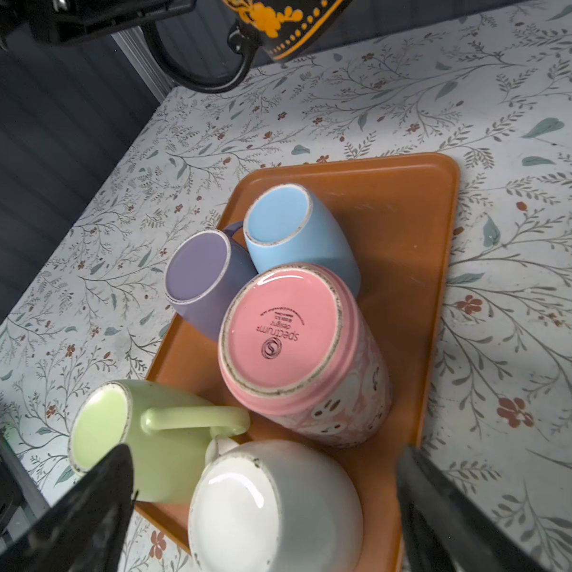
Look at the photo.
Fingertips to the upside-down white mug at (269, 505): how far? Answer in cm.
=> Approximately 7.4 cm.
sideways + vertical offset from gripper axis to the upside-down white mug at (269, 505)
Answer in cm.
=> Right: 0.3 cm and down: 6.8 cm.
